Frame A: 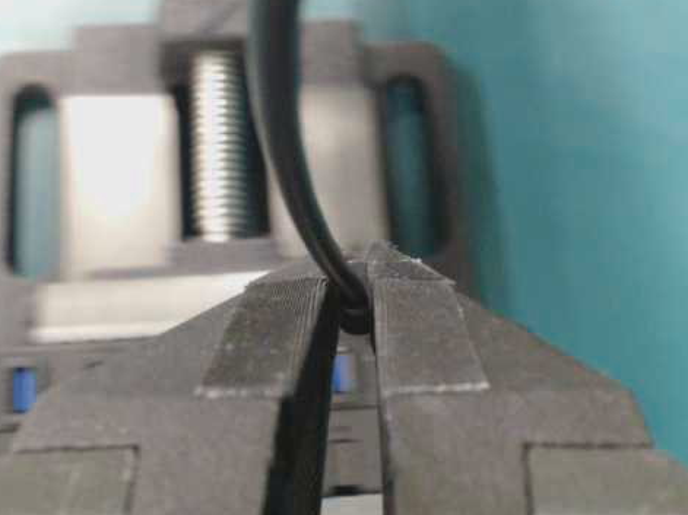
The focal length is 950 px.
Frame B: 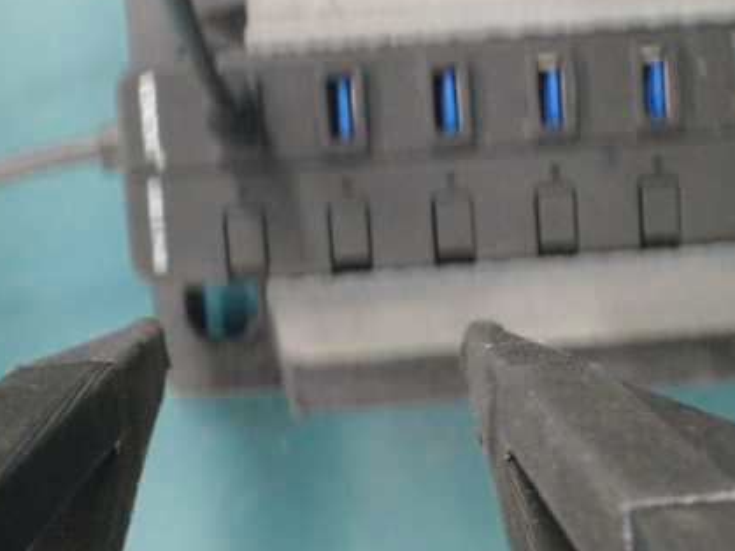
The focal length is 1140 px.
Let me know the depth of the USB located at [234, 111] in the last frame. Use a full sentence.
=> The image puts the USB located at [234, 111] in the last frame at a depth of 8.5 inches.
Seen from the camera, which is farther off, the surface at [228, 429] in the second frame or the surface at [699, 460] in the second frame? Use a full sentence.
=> For the surface at [228, 429] in the second frame versus the surface at [699, 460] in the second frame, the deeper object is the surface at [228, 429] in the second frame.
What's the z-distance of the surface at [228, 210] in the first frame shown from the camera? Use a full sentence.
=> The surface at [228, 210] in the first frame shown has a depth from the camera of 11.2 inches.
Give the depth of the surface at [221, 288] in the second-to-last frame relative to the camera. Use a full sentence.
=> The surface at [221, 288] in the second-to-last frame has a depth from the camera of 10.6 inches.
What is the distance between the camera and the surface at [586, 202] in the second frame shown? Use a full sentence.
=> The range from the camera to the surface at [586, 202] in the second frame shown is 9.1 inches.
